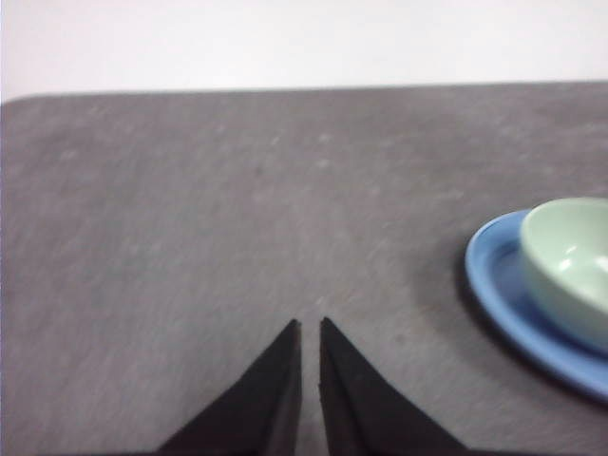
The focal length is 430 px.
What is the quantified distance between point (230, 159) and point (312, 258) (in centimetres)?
19.9

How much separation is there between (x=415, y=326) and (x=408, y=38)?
21.88 inches

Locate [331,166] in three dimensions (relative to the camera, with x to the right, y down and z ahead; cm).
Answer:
(2.3, -7.1, 49.3)

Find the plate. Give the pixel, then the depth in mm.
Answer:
(499, 276), 340 mm

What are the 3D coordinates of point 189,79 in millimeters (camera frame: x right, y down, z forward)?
(-189, -232, 672)

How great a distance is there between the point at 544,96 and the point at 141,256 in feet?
2.268

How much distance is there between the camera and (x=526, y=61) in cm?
76.6

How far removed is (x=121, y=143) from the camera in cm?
52.0

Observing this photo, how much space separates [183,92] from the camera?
67.5 cm

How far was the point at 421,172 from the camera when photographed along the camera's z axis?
1.601 ft

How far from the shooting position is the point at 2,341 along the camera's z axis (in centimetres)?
27.8

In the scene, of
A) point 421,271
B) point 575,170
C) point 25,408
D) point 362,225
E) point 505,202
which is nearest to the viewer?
point 25,408

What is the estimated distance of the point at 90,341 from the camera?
281 millimetres

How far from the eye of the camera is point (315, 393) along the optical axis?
25.4 cm

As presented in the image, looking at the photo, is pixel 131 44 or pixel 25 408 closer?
pixel 25 408

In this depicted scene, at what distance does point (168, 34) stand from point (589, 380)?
64.6 centimetres

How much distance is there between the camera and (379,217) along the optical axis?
412mm

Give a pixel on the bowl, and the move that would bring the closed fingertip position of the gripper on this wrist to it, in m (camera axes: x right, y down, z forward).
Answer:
(570,266), offset (0.203, 0.000, 0.219)

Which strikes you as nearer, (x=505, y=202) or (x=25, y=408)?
(x=25, y=408)
